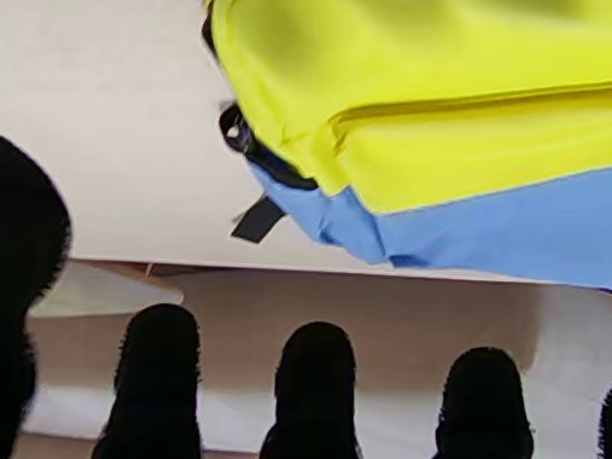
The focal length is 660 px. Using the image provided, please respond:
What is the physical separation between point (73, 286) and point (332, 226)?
1.548 ft

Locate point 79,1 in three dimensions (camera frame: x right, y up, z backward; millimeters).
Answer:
(-104, 105, -300)

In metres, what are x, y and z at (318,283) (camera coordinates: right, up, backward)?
(0.012, -0.052, -0.655)

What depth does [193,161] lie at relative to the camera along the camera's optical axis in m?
0.45

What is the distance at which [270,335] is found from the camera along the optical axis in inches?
25.58

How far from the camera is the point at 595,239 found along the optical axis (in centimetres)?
33.9

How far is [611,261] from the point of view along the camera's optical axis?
351 mm

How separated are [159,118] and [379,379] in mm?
313

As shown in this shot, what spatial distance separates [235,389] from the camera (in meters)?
0.64

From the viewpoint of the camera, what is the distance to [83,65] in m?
0.35

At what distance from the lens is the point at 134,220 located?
58.4cm

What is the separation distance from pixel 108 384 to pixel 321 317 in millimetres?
244

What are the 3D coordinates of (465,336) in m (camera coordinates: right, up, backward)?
(0.139, -0.092, -0.575)

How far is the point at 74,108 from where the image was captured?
40.6cm

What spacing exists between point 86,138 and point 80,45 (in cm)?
11.9

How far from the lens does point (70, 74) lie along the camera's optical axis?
1.203ft
